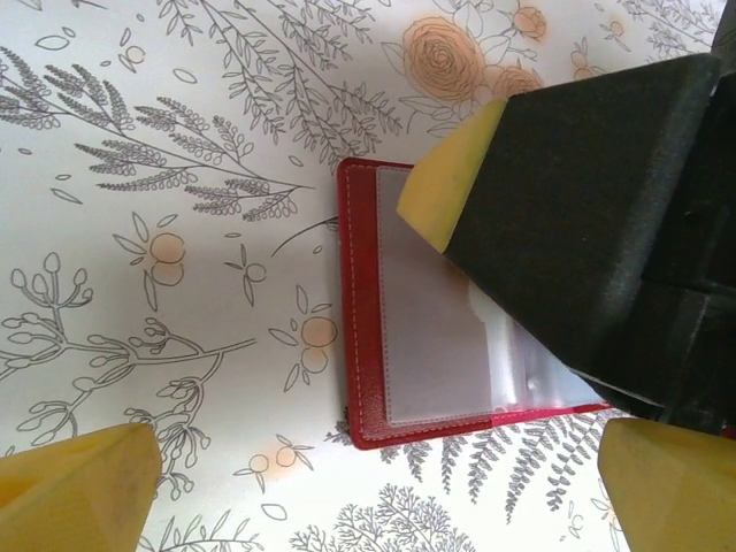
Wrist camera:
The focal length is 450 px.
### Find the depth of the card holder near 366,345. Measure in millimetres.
160

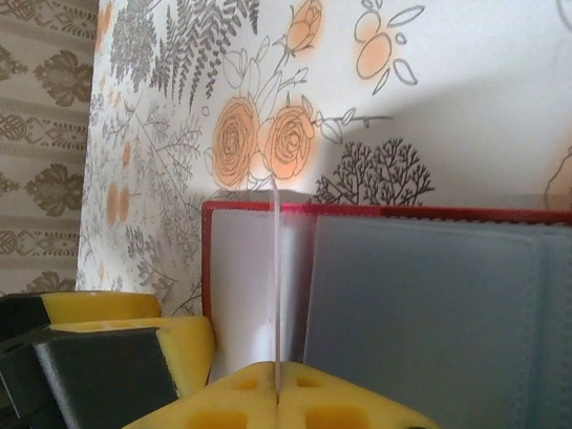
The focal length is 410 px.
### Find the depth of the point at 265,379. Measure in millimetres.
80

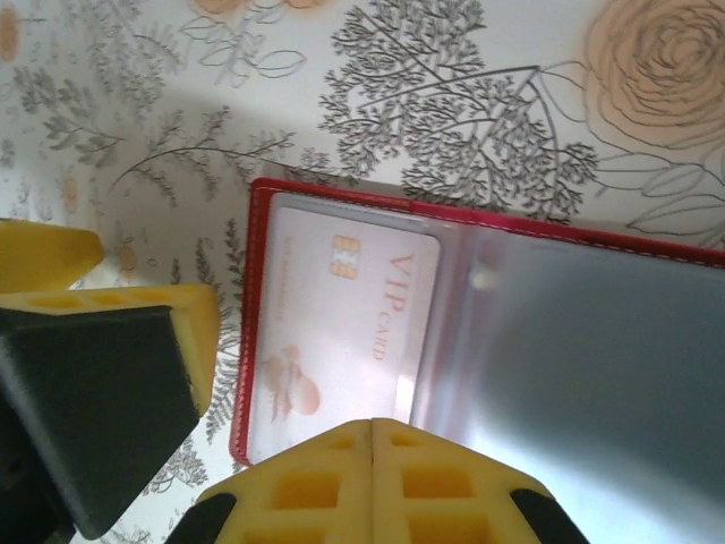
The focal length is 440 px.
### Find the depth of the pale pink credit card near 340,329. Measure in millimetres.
139

